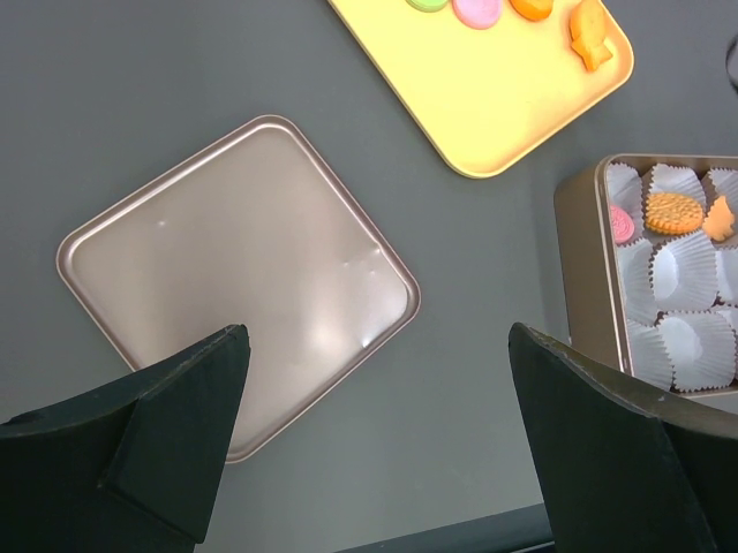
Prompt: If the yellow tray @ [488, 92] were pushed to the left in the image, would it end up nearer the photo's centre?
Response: yes

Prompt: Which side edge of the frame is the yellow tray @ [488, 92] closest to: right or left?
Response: right

